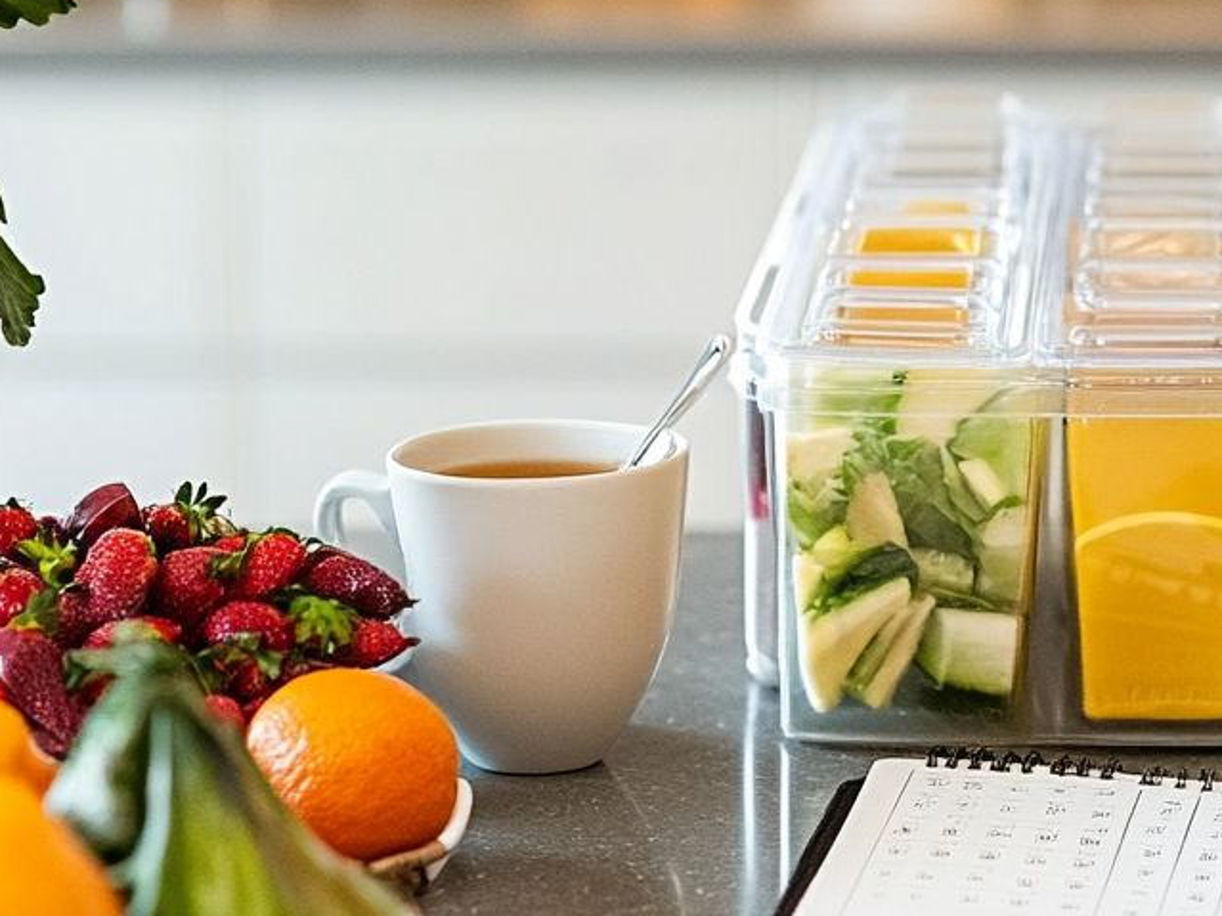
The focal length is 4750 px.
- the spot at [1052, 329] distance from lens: 1.41 meters
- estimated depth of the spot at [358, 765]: 1.26 meters
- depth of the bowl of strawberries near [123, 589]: 1.33 meters
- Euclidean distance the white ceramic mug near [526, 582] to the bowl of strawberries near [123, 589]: 0.12 meters
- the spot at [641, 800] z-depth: 1.37 meters
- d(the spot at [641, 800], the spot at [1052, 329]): 0.19 meters
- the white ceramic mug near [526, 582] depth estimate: 1.36 meters
